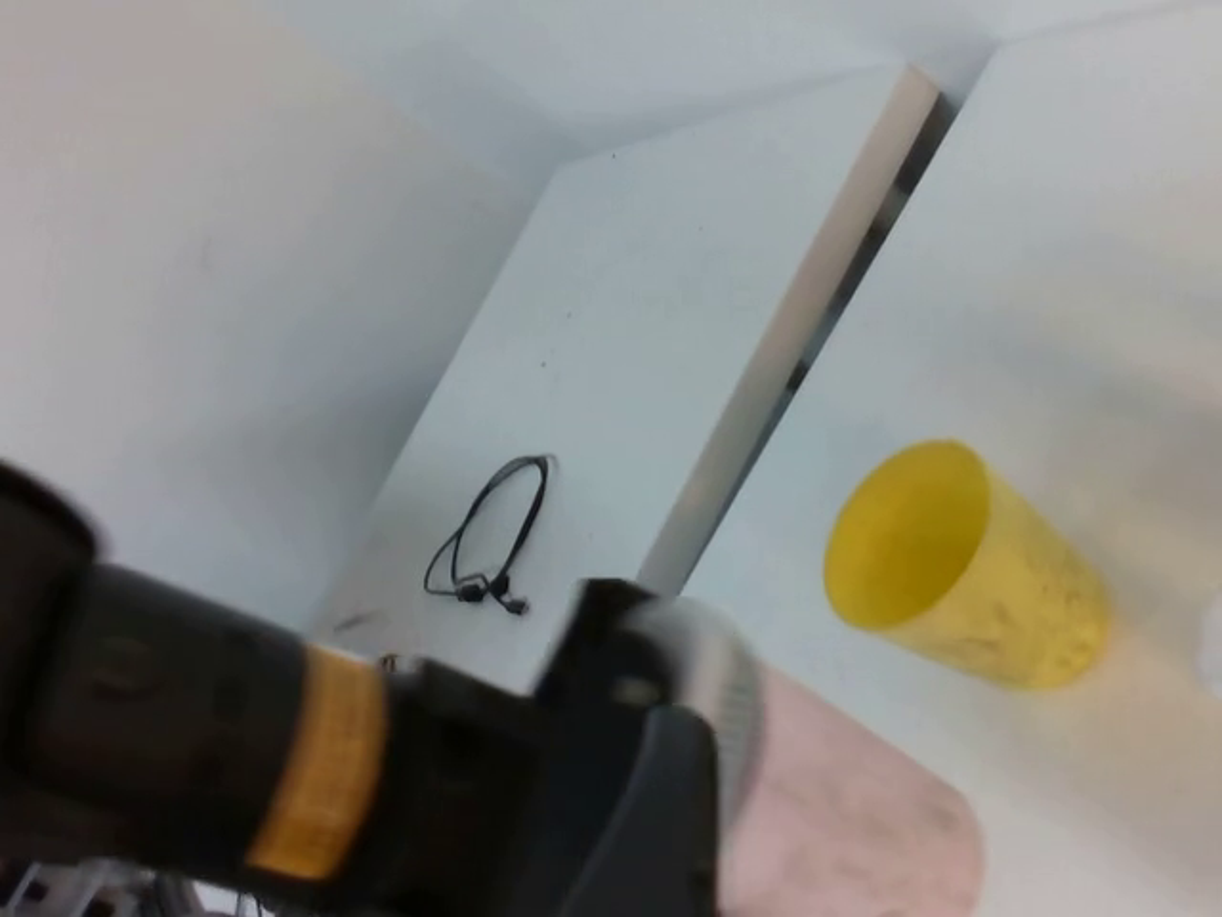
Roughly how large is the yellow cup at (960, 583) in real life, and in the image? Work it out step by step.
Actual size ≈ 10.7 cm
Opposite edges: (857, 488), (1066, 681)
Size in pixels = √((1066 − 857)² + (681 − 488)²) = 284 px
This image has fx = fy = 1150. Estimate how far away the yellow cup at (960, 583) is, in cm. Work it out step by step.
Depth = focal length × actual size / size in pixels = 1150 × 10.7 / 284 = 43.3 cm
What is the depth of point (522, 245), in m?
1.204
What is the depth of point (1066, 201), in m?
0.579
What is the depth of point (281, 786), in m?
0.236
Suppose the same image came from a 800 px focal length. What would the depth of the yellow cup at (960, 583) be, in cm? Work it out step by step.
Depth = focal length × actual size / size in pixels = 800 × 10.7 / 284 = 30.1 cm
